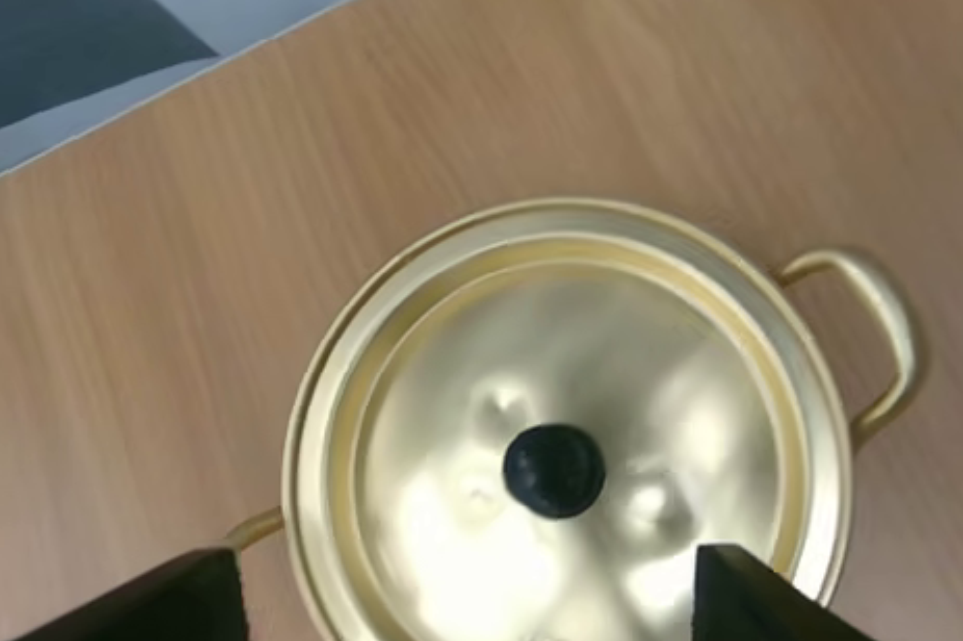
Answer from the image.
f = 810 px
the black knob seen at (552, 460), width
(in centimeters) Answer in JSON.

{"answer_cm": 2.9}

Not the pixel distance, the real one: how far is the black knob seen at (552, 460) from the lid seen at (570, 394) in centimeters? Answer in JSON.

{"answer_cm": 3.9}

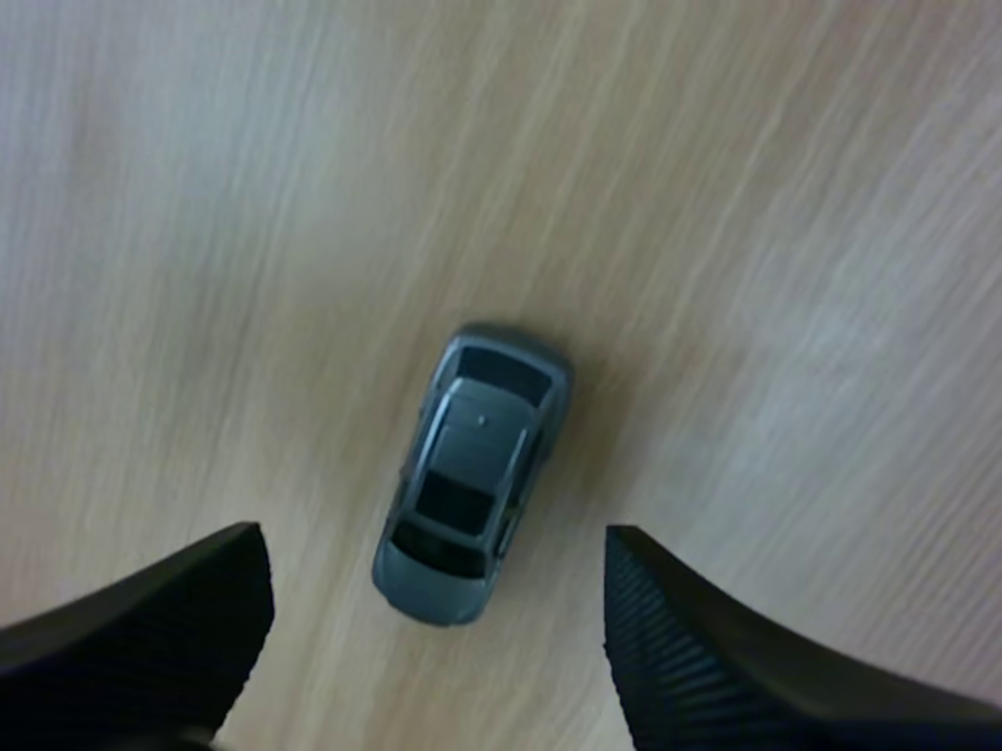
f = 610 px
the car seen at (495, 402), width
(in centimeters) Answer in JSON.

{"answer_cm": 2.5}

